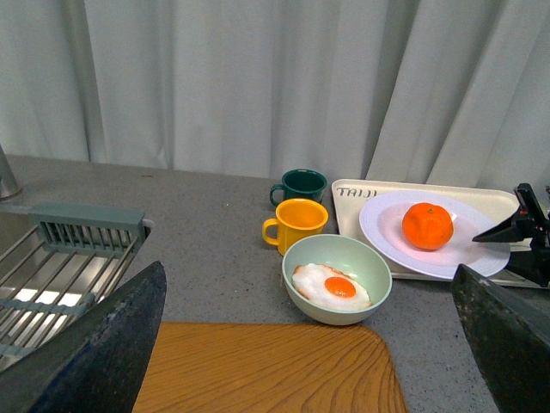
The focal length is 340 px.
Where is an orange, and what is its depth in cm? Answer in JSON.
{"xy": [426, 224], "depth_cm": 51.6}
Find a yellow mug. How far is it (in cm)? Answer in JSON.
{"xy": [302, 218], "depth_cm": 53.2}
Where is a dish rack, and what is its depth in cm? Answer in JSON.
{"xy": [70, 261], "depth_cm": 57.7}
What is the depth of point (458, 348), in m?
0.404
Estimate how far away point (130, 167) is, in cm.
74.6
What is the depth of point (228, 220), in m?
0.595
